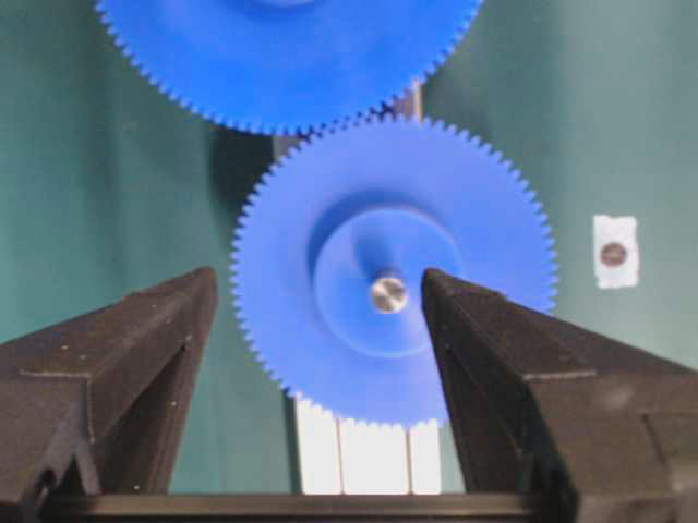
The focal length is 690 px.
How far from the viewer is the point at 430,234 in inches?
9.41

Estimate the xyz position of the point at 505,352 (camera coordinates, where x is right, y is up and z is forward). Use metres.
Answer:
(0.026, -0.015, 0.108)

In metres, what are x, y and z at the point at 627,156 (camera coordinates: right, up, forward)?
(0.123, 0.042, 0.291)

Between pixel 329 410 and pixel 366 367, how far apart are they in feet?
0.08

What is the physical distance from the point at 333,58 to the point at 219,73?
42mm

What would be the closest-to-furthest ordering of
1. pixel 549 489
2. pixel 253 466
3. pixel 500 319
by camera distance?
1. pixel 549 489
2. pixel 500 319
3. pixel 253 466

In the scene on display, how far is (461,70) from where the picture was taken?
11.48 inches

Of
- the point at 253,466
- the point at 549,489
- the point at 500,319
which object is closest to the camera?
the point at 549,489

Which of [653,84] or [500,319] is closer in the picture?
[500,319]

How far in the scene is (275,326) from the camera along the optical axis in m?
0.27

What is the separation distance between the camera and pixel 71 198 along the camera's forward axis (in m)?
0.32

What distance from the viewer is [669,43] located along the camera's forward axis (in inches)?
11.14

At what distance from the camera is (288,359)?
267 mm

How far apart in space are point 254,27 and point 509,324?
17.0 centimetres

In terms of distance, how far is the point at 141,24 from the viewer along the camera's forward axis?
0.25 meters

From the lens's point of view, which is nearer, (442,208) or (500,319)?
(500,319)

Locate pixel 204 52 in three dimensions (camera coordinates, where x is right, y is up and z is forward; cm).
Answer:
(-4.8, 7.4, 25.1)

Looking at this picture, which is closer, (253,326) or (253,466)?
(253,326)

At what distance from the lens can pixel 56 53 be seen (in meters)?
0.31

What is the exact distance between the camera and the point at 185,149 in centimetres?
30.9

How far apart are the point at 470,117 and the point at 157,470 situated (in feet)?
0.69

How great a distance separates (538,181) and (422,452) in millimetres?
130

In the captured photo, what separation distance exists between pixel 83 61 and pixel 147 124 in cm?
4.0
